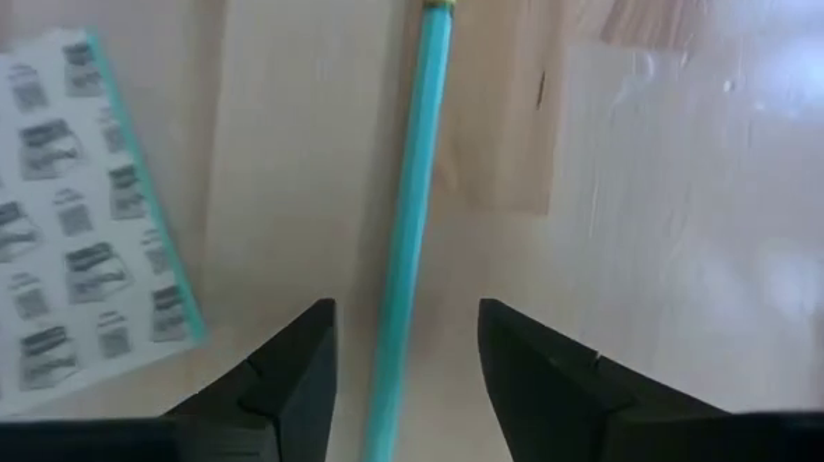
The side offset from the fingertips to the teal pen at column 412, row 201 works out to 2 millimeters to the left.
The fingertips would draw even with the teal pen at column 412, row 201 after a forward move of 11 millimeters.
In the gripper's frame, the teal pen at column 412, row 201 sits relative to its pointing line, up or down, at 25 millimeters up.
